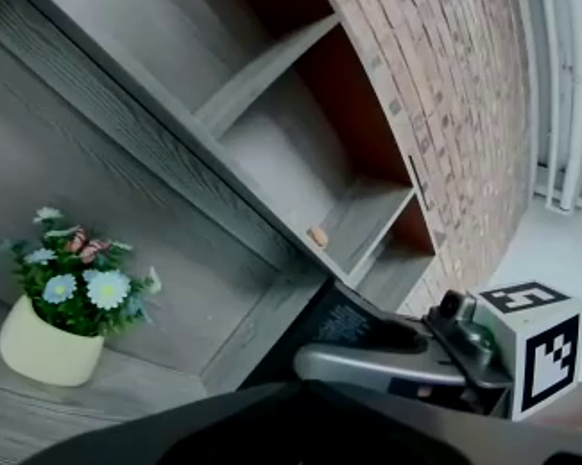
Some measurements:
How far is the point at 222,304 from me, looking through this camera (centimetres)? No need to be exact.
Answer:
47 cm
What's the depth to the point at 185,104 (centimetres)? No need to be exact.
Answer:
33 cm
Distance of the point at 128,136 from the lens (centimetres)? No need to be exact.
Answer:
29 cm
